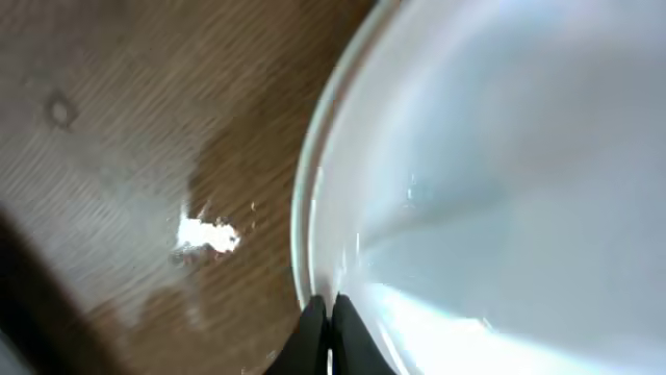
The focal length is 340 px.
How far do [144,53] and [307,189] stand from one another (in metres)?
0.069

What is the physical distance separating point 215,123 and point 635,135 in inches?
4.92

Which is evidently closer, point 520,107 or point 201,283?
point 520,107

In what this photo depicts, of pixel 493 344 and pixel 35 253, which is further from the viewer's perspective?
pixel 35 253

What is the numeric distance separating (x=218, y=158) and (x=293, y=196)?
0.029 m

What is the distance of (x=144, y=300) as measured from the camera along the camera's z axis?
13.4cm

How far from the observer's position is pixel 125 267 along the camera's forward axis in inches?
5.17

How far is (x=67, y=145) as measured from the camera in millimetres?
122

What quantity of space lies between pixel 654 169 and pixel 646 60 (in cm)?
3.1

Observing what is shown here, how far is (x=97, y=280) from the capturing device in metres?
0.135

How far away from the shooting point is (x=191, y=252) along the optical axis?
0.126 m

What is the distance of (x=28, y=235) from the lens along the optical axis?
0.134m

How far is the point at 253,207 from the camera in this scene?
117 mm

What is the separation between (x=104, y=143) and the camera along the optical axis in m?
0.119

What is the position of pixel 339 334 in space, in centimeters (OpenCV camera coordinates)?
(0.2, 3.0, 6.9)

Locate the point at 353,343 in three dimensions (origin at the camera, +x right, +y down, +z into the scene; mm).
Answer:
(5, 30, 65)

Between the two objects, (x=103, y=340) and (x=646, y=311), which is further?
(x=103, y=340)
